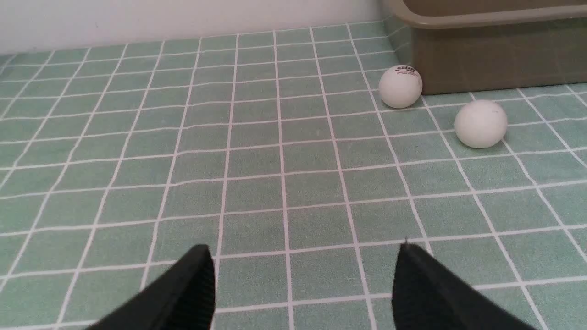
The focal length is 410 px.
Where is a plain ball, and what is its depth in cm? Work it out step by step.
Pixel: (482, 118)
Edges: (481, 100), (481, 148)
Size in the image = 148 - 100 = 48 px
Actual size: about 3.9 cm
Distance = focal length * actual size / size in the image = 410 * 3.9 / 48 = 33.3 cm
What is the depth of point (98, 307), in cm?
26.1
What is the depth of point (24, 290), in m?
0.27
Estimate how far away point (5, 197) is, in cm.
34.1
